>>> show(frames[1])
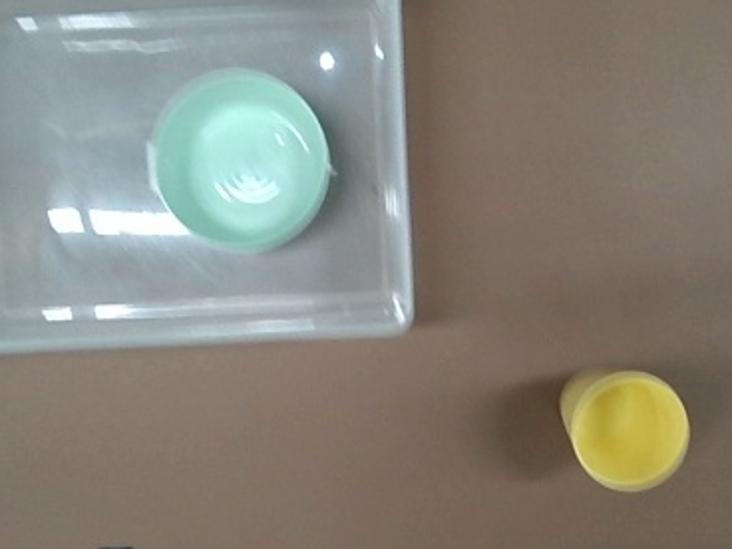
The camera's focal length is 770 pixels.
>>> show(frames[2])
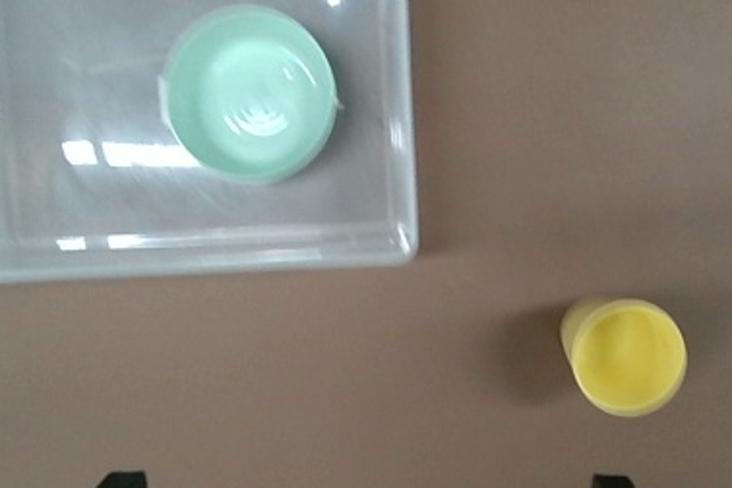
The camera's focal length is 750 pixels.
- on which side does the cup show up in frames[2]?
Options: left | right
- right
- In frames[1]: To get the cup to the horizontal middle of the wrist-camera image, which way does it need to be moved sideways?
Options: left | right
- left
